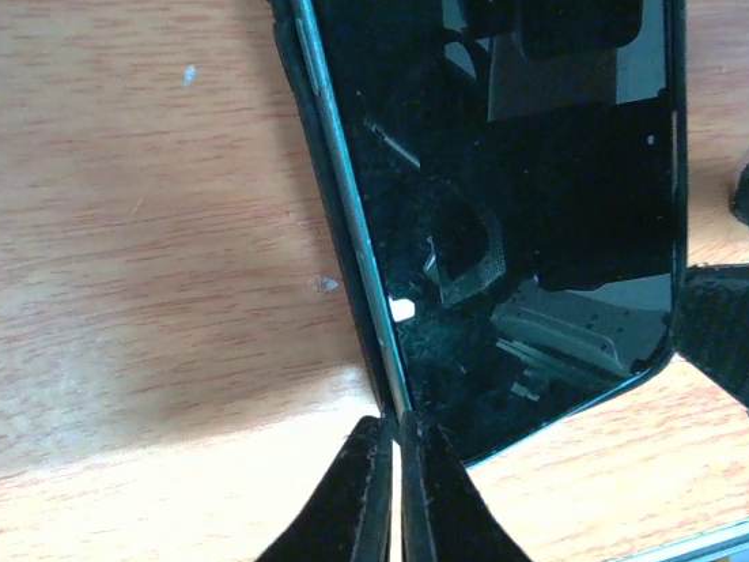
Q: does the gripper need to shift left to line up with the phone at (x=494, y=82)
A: no
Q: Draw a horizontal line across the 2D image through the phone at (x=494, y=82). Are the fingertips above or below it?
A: below
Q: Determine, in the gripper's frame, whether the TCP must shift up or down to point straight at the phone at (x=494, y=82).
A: up
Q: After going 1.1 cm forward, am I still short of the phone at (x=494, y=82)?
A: yes
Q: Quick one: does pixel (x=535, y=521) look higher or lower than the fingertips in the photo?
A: lower
